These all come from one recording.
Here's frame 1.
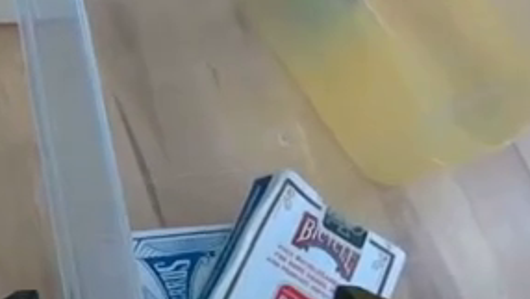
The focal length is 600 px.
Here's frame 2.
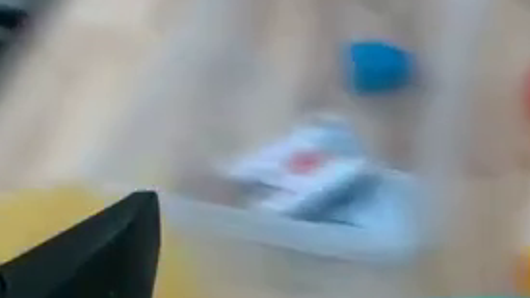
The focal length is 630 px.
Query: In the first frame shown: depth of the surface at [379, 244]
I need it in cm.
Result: ~25.9cm
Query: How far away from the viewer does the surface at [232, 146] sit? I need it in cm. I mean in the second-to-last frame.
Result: ~29.5cm
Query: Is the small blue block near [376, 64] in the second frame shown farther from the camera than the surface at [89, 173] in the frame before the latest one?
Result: yes
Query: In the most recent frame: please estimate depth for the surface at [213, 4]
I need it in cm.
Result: ~65.9cm
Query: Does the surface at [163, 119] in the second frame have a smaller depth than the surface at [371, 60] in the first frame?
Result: no
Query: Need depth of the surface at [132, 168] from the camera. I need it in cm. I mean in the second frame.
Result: ~53.1cm
